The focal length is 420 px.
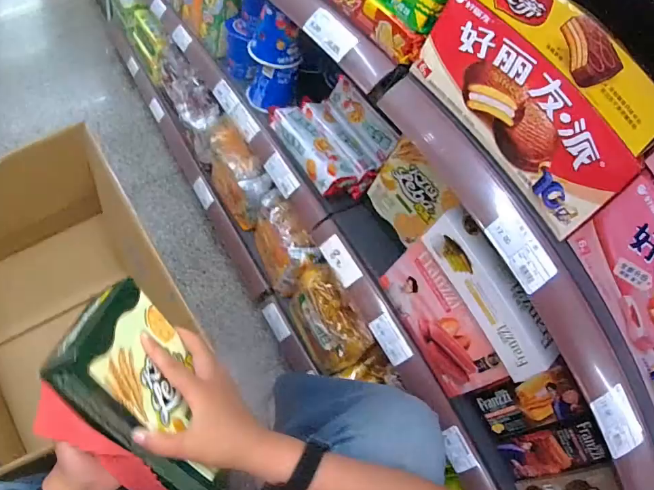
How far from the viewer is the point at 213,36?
0.771 m

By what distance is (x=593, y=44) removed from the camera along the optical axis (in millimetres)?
264

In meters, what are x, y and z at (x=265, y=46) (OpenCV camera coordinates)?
(-0.093, -0.336, 0.645)

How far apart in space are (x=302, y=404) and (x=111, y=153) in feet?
2.962

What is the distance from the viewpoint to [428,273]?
0.545 meters

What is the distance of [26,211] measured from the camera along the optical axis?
2.447 ft

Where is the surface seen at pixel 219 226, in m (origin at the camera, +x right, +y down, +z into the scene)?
(-0.275, -0.047, 1.044)

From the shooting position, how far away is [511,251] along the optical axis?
0.378m

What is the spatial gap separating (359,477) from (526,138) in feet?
1.123

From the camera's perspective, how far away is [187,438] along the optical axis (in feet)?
1.070

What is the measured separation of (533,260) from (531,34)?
0.677 ft

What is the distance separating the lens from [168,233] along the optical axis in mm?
1010

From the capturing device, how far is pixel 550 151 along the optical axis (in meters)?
0.344

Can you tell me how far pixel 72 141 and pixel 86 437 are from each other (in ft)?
2.059

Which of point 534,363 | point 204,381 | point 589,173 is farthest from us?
point 534,363

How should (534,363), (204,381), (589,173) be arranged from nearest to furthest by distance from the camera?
(589,173) → (204,381) → (534,363)

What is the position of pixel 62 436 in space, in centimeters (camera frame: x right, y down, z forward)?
(-23.0, 17.9, 29.2)

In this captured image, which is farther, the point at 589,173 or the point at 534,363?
the point at 534,363

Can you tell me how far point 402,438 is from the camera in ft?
1.337

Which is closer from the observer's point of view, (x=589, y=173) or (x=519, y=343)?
(x=589, y=173)

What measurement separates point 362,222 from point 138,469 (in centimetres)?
49.1

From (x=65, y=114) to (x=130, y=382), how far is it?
44.90 inches

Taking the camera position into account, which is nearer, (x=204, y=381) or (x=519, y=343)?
(x=204, y=381)
